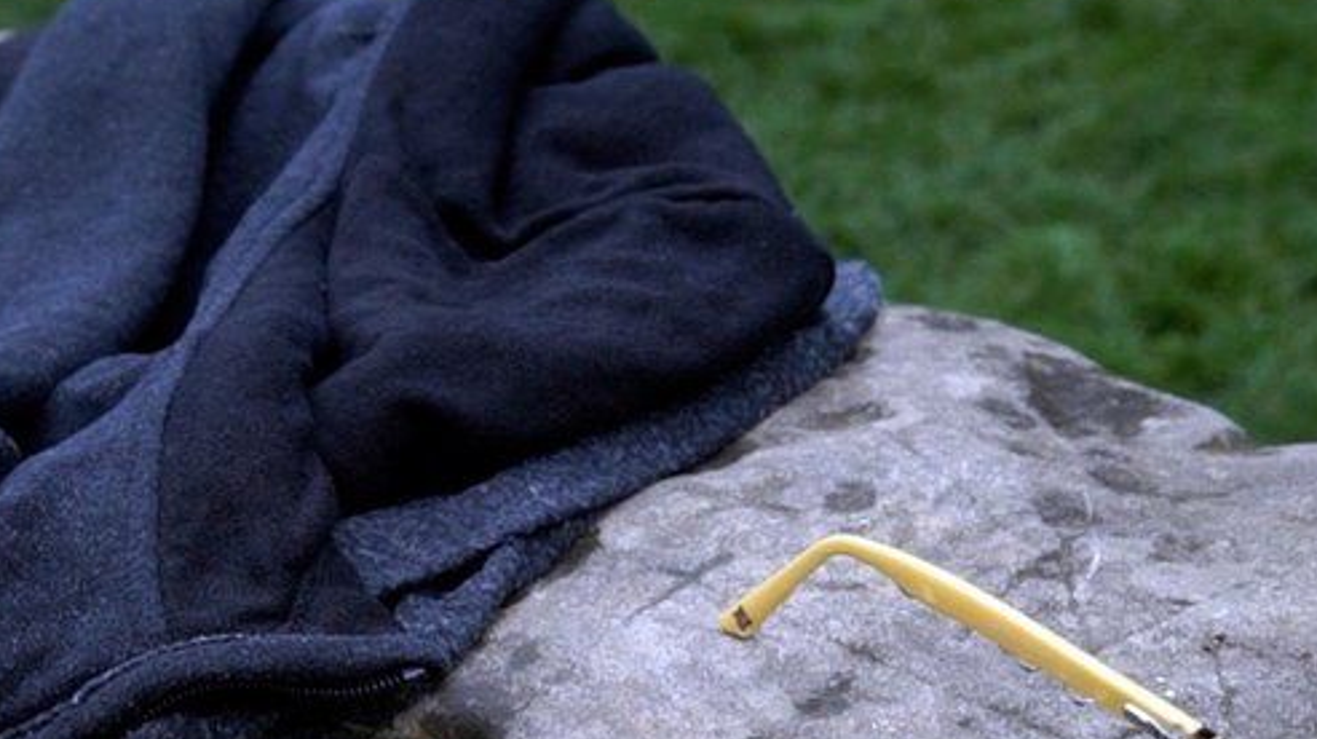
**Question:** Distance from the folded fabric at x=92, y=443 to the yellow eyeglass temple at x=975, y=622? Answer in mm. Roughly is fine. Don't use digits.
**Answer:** two hundred twenty-one millimetres

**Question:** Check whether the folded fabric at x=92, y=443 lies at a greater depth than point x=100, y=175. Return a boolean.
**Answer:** false

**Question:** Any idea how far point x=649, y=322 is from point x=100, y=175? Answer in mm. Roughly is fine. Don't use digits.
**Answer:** two hundred twenty millimetres

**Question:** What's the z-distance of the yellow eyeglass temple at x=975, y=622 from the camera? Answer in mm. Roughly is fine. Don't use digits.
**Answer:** six hundred fifty-seven millimetres

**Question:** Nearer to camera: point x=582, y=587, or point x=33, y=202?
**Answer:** point x=582, y=587

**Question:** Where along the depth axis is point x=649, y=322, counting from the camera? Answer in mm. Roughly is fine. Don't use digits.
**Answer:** seven hundred seventy millimetres

